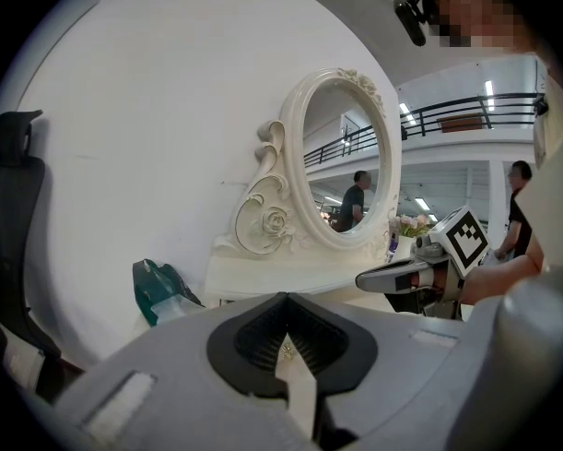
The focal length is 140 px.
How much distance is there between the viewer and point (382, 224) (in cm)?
51.6

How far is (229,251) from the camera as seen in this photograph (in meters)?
0.289

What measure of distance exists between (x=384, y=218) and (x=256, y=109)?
61.4cm

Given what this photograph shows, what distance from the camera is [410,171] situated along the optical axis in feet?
6.780

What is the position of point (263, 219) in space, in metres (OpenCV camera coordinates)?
(-0.040, -0.014, 0.297)

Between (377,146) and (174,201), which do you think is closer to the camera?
(174,201)

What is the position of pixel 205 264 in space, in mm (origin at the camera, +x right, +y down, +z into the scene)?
(-179, 92, 301)

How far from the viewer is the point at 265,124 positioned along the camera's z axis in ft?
0.917

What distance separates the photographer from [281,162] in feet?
1.001

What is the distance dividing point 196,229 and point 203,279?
0.124 m

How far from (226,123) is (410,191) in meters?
4.590

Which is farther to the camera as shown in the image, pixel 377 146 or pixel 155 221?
pixel 377 146

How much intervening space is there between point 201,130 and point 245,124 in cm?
10.7

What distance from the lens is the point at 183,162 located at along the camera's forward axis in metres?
0.259

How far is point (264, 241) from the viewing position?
0.317 metres

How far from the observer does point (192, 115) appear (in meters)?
0.244

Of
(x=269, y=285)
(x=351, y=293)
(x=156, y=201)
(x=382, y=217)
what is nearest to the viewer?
(x=269, y=285)

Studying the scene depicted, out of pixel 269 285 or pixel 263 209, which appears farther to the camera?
pixel 263 209

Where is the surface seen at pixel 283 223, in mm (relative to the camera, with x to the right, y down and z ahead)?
(4, -4, 306)

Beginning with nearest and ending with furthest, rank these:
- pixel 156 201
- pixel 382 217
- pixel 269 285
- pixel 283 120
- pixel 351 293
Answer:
1. pixel 269 285
2. pixel 156 201
3. pixel 283 120
4. pixel 351 293
5. pixel 382 217

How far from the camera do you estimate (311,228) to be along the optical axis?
35.6 centimetres

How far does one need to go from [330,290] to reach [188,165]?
0.405m

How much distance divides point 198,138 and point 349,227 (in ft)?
1.771
